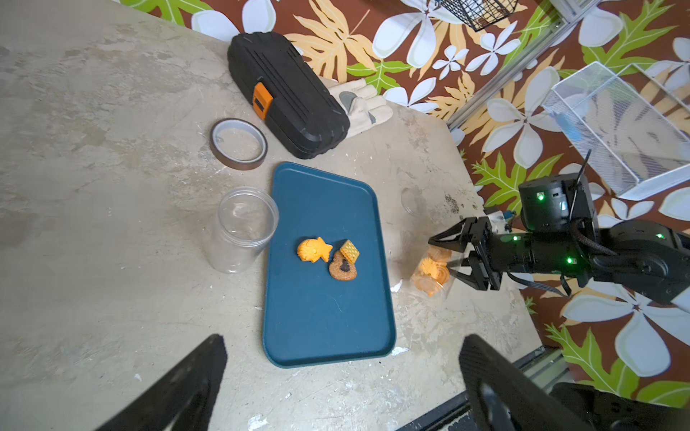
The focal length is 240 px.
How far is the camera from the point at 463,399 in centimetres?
43.8

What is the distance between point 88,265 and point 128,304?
59 millimetres

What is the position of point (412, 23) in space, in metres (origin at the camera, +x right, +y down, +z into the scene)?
(0.166, -0.428, 0.580)

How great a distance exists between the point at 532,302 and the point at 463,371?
814mm

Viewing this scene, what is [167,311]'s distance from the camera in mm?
284

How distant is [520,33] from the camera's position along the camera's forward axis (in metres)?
0.671

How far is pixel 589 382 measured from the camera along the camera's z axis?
0.591m

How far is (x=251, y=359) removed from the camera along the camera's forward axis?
0.999ft

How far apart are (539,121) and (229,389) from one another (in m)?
0.935

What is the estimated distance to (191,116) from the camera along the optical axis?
400 mm

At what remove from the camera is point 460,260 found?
1.450 ft

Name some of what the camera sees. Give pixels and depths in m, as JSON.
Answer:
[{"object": "jar", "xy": [428, 276], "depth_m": 0.437}]

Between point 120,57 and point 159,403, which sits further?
point 120,57

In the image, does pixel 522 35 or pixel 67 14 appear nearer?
pixel 67 14

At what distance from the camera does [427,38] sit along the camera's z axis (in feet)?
2.051

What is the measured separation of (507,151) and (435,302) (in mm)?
567

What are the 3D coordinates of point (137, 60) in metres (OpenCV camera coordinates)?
(-0.336, -0.232, 0.393)

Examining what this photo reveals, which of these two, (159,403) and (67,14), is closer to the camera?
(159,403)
